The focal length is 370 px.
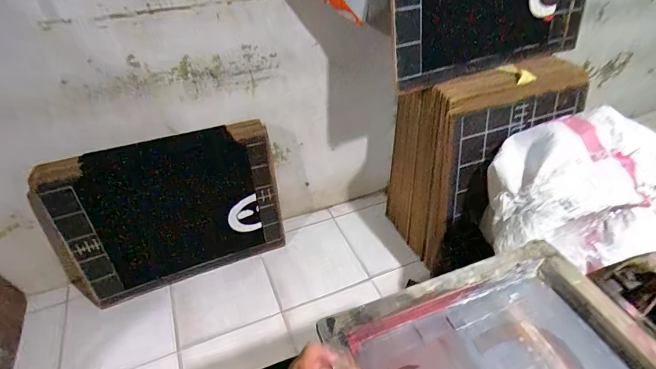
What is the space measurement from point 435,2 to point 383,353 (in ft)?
3.043

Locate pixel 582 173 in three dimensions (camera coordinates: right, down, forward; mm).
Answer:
(671, -28, 971)

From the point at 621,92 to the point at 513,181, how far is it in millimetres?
1544

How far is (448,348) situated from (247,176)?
99.6cm

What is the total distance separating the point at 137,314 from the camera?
1.437m

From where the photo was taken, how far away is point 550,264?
0.660 m

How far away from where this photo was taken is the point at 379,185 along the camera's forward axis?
1.940 m

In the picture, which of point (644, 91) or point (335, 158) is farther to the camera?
point (644, 91)

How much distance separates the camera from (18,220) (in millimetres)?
1211

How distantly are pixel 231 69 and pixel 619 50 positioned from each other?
77.03 inches

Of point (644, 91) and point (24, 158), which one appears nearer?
point (24, 158)

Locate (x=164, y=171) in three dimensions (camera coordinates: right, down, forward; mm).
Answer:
(-569, -45, 1281)

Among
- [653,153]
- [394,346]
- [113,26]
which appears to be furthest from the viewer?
[653,153]

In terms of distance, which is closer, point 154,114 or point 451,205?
point 154,114

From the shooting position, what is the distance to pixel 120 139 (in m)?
1.133

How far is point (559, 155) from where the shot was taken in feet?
3.281

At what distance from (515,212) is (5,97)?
143.5 cm

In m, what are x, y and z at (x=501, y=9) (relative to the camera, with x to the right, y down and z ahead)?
(0.551, -0.557, 1.169)

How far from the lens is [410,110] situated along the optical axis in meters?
1.349

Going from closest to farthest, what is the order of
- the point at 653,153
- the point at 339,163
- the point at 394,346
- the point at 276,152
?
the point at 394,346, the point at 653,153, the point at 276,152, the point at 339,163

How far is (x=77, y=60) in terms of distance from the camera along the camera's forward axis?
0.958 meters

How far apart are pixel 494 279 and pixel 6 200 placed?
1.416 metres

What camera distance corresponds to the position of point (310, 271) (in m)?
1.809
